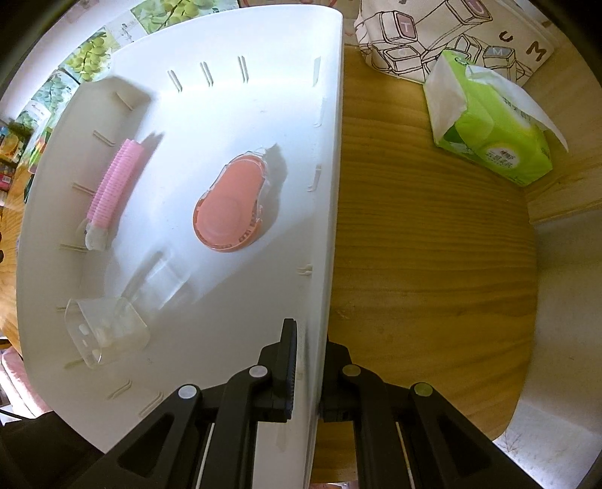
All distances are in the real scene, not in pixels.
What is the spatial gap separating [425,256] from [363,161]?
0.277 ft

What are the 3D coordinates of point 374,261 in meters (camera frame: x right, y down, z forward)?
(0.048, -0.001, 0.153)

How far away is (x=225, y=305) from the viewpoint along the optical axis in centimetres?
14.9

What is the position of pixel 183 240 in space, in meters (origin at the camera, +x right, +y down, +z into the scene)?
(-0.088, -0.017, 0.152)

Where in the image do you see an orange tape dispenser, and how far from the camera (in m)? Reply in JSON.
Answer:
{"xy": [233, 207], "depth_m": 0.145}

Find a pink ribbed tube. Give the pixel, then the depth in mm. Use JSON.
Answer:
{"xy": [114, 184], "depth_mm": 149}

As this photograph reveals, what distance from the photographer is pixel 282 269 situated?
0.491 feet

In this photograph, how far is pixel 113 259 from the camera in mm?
153

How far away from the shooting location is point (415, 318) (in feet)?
0.49

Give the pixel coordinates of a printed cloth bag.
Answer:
(451,34)

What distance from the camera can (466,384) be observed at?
0.472 ft

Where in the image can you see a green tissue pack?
(493, 127)

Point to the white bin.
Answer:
(331,187)

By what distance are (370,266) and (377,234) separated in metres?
0.02

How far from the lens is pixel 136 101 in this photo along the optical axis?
156mm

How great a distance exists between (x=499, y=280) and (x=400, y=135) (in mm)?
155

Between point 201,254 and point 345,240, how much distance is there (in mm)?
100

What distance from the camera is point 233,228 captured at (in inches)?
5.67

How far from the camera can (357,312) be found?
15.0 centimetres
